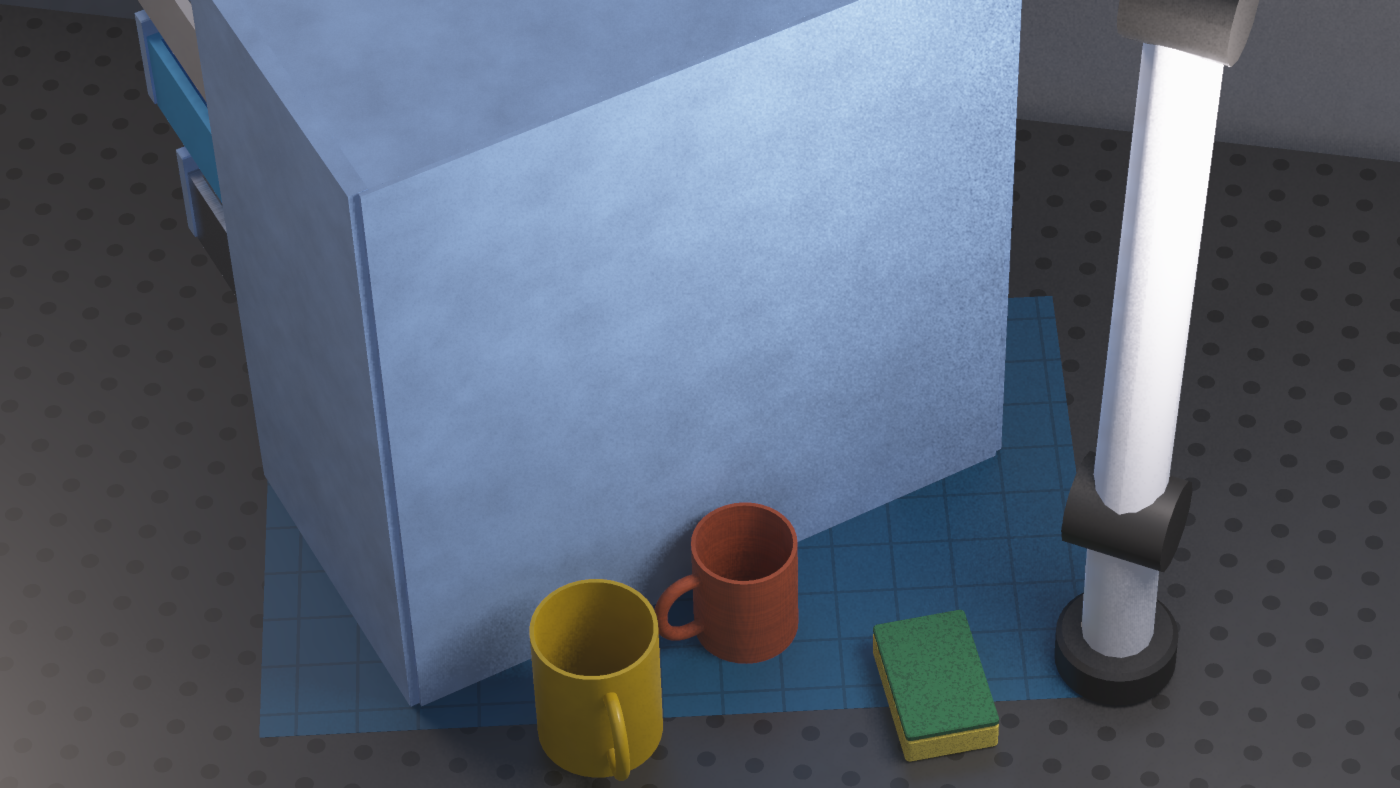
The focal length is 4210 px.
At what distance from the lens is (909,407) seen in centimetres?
300.0

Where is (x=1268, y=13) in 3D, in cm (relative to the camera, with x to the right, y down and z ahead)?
(44.6, -29.8, 329.9)

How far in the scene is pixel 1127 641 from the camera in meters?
2.909

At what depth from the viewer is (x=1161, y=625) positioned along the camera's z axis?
293.9 centimetres

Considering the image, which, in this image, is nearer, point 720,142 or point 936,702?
point 720,142

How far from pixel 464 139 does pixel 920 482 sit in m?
0.602

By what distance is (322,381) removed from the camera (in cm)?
281.7

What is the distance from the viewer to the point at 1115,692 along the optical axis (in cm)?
292.2

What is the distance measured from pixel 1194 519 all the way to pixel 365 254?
736 mm

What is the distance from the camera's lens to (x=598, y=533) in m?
2.918

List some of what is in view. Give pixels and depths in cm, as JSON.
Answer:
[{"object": "mug", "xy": [597, 678], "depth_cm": 282.5}]

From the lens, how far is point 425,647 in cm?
290.8

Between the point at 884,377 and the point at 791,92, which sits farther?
the point at 884,377

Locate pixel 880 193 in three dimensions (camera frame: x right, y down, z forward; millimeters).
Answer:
(121, -134, 2820)

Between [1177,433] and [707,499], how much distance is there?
380mm

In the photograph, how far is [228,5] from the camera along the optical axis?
268.7 centimetres

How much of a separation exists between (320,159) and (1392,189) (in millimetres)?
1022
